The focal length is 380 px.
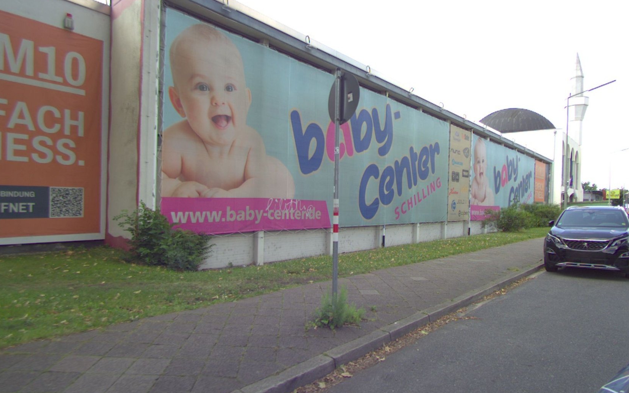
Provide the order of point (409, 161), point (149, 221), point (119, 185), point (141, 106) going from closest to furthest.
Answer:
point (149, 221), point (141, 106), point (119, 185), point (409, 161)

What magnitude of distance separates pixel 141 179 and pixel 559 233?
33.5 feet

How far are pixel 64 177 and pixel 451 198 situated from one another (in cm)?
2066

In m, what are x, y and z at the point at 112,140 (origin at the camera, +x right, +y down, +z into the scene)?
(-5.63, -1.49, 10.49)

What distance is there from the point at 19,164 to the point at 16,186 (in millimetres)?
553

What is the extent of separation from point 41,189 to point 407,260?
948cm

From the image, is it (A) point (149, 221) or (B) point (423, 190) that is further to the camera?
(B) point (423, 190)

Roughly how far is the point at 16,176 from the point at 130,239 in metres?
3.33

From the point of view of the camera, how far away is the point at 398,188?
18.9 metres

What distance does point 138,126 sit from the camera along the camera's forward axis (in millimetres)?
9304

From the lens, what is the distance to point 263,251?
12613 mm

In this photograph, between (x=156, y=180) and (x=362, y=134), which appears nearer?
(x=156, y=180)

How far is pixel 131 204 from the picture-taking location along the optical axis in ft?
31.3

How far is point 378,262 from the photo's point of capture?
9022 mm

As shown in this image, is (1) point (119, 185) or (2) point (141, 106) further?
(1) point (119, 185)

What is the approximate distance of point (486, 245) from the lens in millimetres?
13300

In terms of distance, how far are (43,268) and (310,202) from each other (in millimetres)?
8656

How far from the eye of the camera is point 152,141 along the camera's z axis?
31.0ft

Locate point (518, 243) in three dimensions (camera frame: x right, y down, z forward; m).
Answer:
(7.96, 1.77, 14.80)

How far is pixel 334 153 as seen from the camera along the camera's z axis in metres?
15.2

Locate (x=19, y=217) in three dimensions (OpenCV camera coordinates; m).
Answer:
(-7.32, 0.51, 9.29)

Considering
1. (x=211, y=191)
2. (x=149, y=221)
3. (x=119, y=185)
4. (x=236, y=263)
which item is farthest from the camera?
(x=236, y=263)

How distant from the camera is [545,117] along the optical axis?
59.1 m
